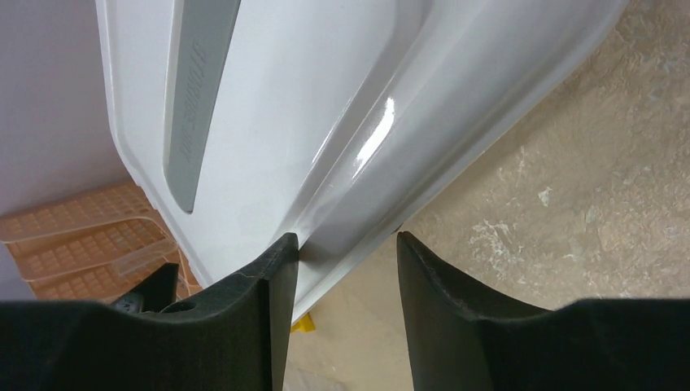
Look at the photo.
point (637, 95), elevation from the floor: 0.0 centimetres
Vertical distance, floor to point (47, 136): 17.7 centimetres
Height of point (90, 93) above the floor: 12.0 centimetres
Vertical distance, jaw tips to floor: 14.4 centimetres
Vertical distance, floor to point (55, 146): 17.1 centimetres
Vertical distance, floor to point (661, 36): 0.0 centimetres
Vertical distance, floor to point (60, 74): 14.8 centimetres
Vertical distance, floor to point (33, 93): 17.8 centimetres
